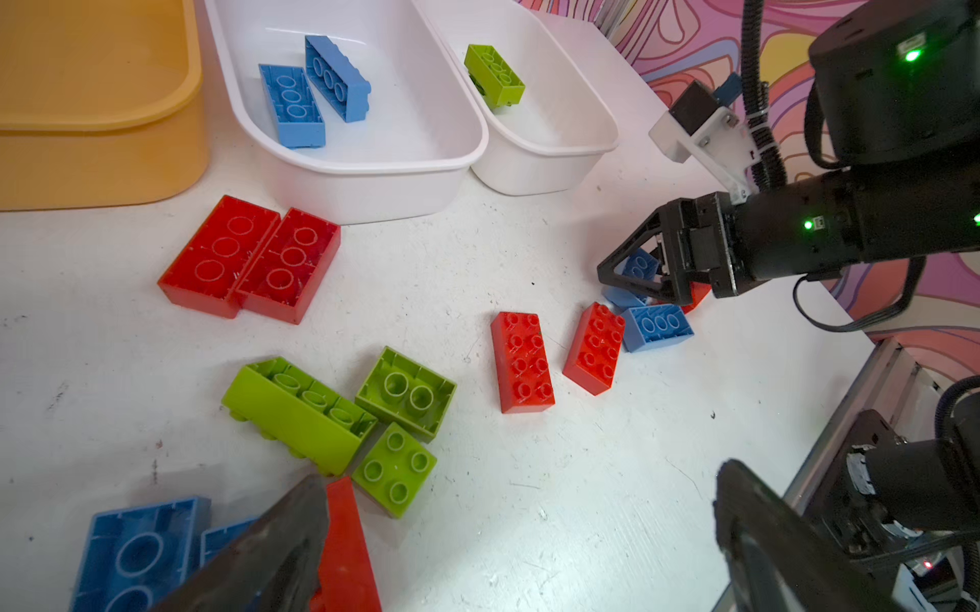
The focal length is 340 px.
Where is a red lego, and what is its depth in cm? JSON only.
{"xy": [522, 373], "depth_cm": 22.9}
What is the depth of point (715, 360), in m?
0.338
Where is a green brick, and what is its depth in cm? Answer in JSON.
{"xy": [297, 411], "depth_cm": 15.9}
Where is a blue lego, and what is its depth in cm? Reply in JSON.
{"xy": [338, 79], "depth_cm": 28.7}
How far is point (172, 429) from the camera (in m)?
0.167
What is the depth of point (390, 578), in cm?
17.0
